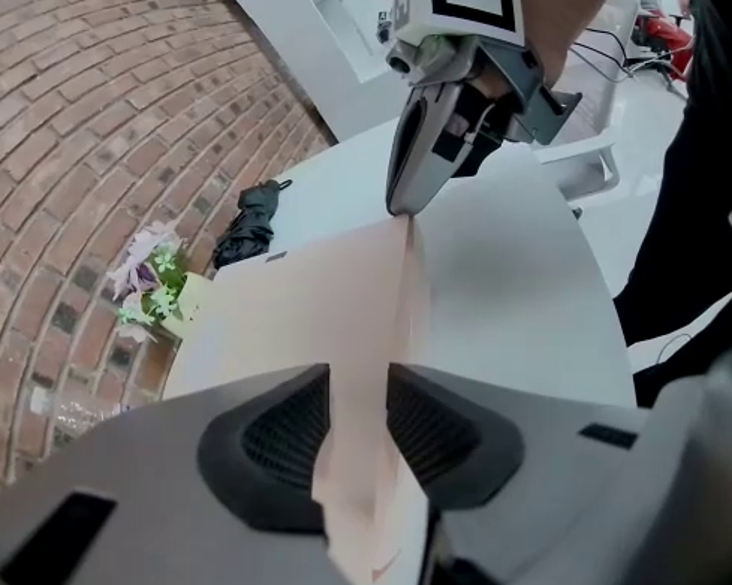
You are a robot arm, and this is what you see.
how far away is the spot at (256, 142) from the spot at (330, 57)
I need it in centimetres.
=> about 50.3 cm
Find the distance between the spot at (446, 130) and the spot at (482, 280). I need it in centimetres.
=> about 13.6 cm
How far is the spot at (452, 329) from where the picture was taken? I need it in centimetres.
=> about 19.3 cm
